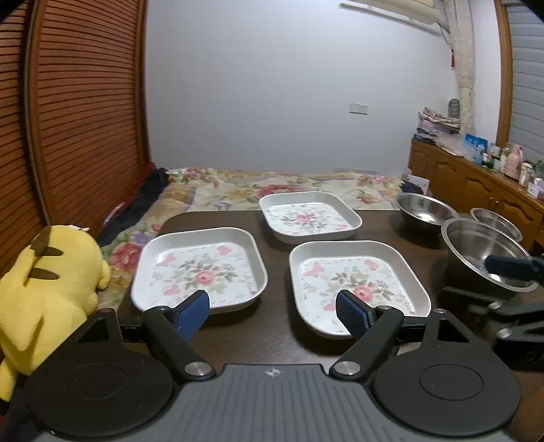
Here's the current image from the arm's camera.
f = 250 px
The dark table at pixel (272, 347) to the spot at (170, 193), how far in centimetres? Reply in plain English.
The distance is about 100.1 cm.
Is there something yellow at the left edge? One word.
Yes
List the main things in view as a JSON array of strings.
["white plates", "metal bowls", "dark table", "yellow object", "black gripper", "brown slatted panel", "wooden cabinet"]
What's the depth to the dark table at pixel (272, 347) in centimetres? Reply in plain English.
20.5 cm from the camera.
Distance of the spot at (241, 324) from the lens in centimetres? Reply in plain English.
I'd say 22.7 cm.
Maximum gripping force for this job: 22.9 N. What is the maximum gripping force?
The maximum gripping force is 22.9 N.
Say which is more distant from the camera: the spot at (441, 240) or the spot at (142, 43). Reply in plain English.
The spot at (142, 43), it's more distant.
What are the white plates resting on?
On the dark table.
